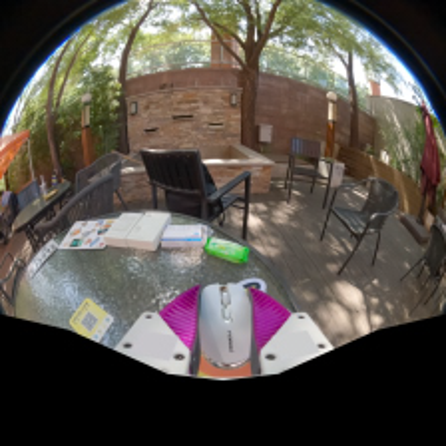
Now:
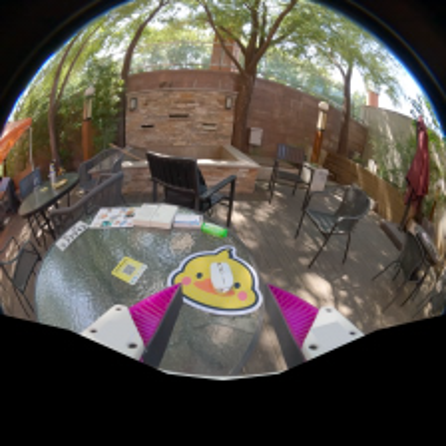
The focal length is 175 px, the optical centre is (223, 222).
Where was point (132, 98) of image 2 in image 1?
[132, 102]
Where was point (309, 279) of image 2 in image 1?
[340, 289]
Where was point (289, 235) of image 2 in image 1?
[314, 238]
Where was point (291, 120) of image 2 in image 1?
[300, 114]
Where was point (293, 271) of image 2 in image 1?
[322, 281]
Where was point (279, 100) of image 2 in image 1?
[286, 94]
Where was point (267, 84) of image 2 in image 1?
[272, 78]
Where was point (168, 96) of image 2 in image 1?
[169, 97]
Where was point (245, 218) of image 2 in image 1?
[263, 221]
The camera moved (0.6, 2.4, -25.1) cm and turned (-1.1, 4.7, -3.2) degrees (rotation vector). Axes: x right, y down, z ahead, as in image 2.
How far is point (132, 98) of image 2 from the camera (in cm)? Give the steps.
In image 1: (132, 102)
Lens distortion: too large to triangulate
Depth by eye ≈ 278.7 cm
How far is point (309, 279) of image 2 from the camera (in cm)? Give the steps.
In image 1: (340, 289)
Lens distortion: too large to triangulate
Depth by eye ≈ 135.6 cm
